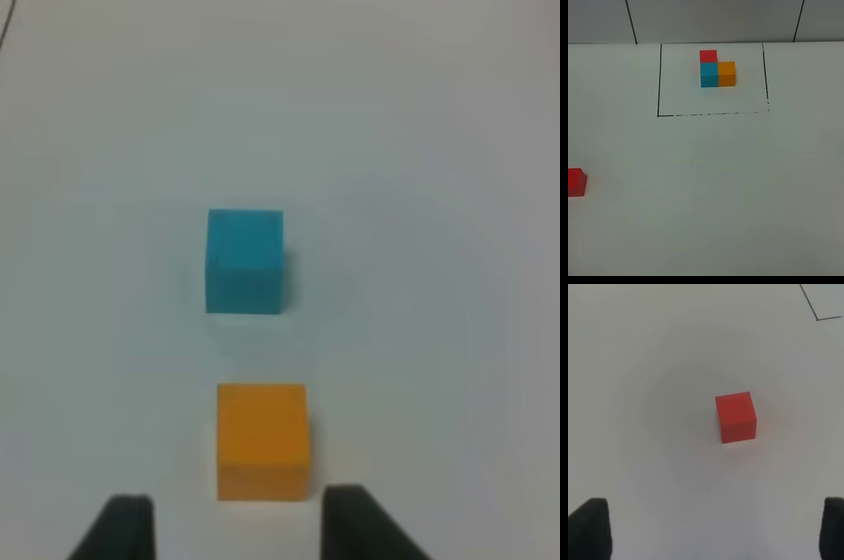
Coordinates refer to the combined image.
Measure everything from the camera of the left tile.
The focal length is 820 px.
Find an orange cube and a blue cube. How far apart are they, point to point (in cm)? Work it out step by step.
Orange cube: pixel (262, 440), depth ≈ 35.1 cm
Blue cube: pixel (244, 261), depth ≈ 40.9 cm
Offset across the image ≈ 8.1 cm
Depth offset = 40.9 − 35.1 = 5.8 cm
Straight-line distance = √(offset across the image² + depth offset²) = √(8.1² + 5.8²) = 10.0 cm
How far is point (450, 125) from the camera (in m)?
0.54
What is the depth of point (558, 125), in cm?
54.5
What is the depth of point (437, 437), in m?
0.40
